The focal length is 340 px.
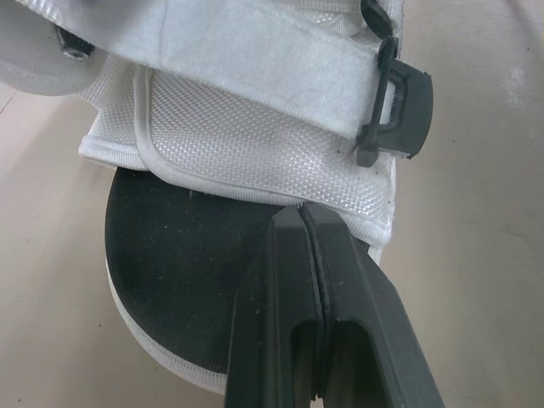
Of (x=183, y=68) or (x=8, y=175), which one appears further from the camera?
(x=8, y=175)

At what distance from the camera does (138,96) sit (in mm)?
107

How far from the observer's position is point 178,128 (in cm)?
10.2

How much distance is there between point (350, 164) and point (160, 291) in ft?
0.22

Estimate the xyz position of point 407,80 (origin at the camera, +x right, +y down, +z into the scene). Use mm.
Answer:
(36, -33, 89)

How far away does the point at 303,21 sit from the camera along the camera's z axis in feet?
0.26

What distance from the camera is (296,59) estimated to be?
8.3 centimetres

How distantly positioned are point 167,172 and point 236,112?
28 mm

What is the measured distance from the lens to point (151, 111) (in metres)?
0.11

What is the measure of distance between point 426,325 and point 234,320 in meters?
0.07

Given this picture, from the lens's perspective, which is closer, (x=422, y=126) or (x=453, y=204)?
(x=422, y=126)

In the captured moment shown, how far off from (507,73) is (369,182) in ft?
0.45

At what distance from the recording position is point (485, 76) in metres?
0.17

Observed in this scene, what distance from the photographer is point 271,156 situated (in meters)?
0.10

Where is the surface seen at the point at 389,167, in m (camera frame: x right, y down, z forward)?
(0.037, -0.012, 0.106)

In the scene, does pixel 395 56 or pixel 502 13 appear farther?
pixel 502 13

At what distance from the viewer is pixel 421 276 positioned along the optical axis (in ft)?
0.37

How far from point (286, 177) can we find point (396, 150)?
0.03 metres

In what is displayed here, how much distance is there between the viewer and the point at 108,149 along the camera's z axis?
11.6 cm

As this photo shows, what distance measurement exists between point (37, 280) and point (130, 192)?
0.248 ft

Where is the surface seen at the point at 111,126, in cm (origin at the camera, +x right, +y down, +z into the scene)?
(-5.7, -2.8, 11.7)

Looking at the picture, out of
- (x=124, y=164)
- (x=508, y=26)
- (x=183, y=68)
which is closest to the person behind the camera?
(x=183, y=68)

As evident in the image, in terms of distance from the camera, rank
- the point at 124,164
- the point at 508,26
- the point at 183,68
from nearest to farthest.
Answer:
the point at 183,68 < the point at 124,164 < the point at 508,26
